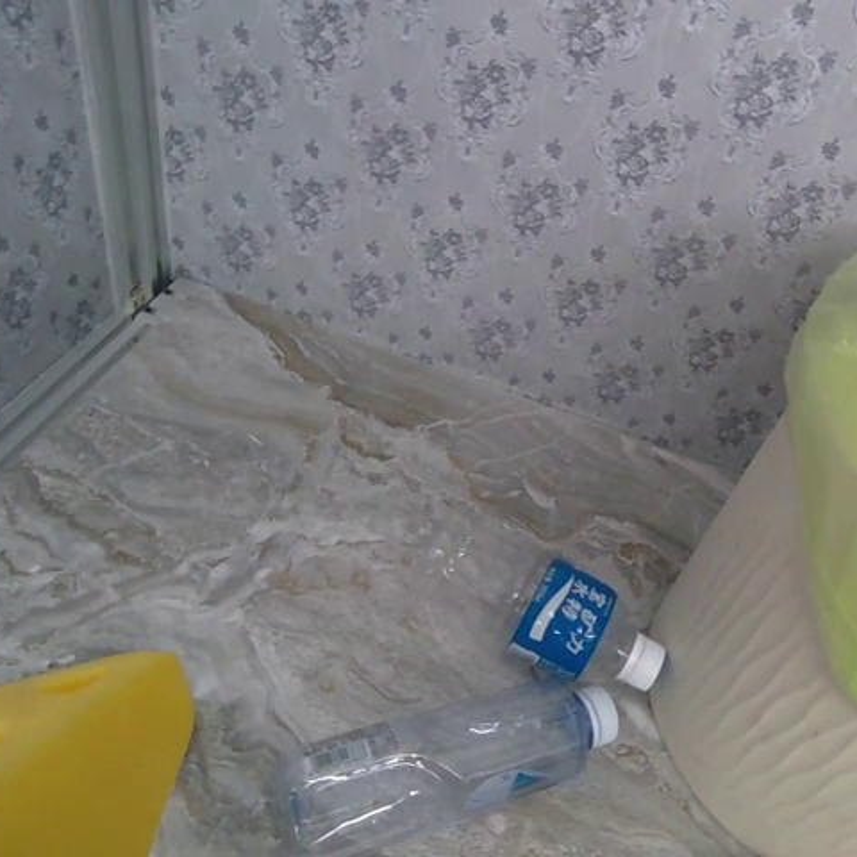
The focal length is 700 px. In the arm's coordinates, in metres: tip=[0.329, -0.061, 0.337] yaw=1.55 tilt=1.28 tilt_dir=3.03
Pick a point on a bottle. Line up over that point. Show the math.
Bottle: at (381, 784)
Where the gripper would land: below the picture
Offset right in the picture ≈ 0.007 m
Offset up in the picture ≈ 0.084 m
Picture right, in the arm's axes = (cos(yaw), sin(yaw)) = (cos(1.55), sin(1.55)) = (0.021, 1.000)
Picture up, in the arm's axes = (-sin(yaw), cos(yaw)) = (-1.000, 0.021)
Move = offset right × picture right + offset up × picture up = 0.007 × (0.021, 1.000) + 0.084 × (-1.000, 0.021) = (-0.084, 0.009) m
Target = tip + move = (0.329, -0.061) + (-0.084, 0.009) = (0.245, -0.052) m
Distance to move = √((-0.084)² + 0.009²) = 0.084 m
Lined up to begin with (within 0.02 m)? 0.084 ≥ 0.02, so no
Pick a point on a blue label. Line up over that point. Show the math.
Blue label: at (566, 616)
Where the gripper would land: below the picture
Offset right in the picture ≈ 0.097 m
Offset up in the picture ≈ 0.182 m
Picture right, in the arm's axes = (cos(yaw), sin(yaw)) = (cos(1.55), sin(1.55)) = (0.021, 1.000)
Picture up, in the arm's axes = (-sin(yaw), cos(yaw)) = (-1.000, 0.021)
Move = offset right × picture right + offset up × picture up = 0.097 × (0.021, 1.000) + 0.182 × (-1.000, 0.021) = (-0.180, 0.101) m
Target = tip + move = (0.329, -0.061) + (-0.180, 0.101) = (0.149, 0.040) m
Distance to move = √((-0.180)² + 0.101²) = 0.206 m
Lined up to begin with (within 0.02 m)? 0.206 ≥ 0.02, so no
